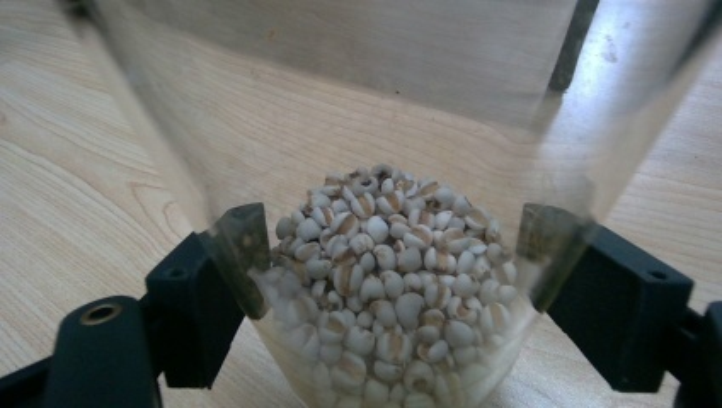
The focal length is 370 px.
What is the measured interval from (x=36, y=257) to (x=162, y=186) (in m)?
0.061

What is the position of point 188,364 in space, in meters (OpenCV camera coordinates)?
(-0.032, 0.030, 0.069)

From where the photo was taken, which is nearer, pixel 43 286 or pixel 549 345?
pixel 549 345

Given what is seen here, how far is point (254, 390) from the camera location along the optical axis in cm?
12.2

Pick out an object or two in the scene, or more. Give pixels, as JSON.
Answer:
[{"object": "small jar", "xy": [383, 128]}, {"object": "grains", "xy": [383, 274]}]

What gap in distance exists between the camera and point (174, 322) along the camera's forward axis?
6.7 cm

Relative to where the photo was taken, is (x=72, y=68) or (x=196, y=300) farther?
(x=72, y=68)

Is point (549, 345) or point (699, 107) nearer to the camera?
point (549, 345)

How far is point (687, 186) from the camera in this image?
0.564ft

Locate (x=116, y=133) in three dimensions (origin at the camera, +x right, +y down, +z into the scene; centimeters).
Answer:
(-15.3, -4.4, 23.1)

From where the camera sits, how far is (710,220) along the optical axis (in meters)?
0.158

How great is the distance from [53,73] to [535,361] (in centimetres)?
38.4

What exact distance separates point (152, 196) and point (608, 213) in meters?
0.220

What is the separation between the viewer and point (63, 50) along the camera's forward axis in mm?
327

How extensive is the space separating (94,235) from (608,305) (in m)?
0.202

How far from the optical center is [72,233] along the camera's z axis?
6.92 inches

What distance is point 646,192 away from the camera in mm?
171

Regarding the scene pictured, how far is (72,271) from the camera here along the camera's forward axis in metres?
0.160
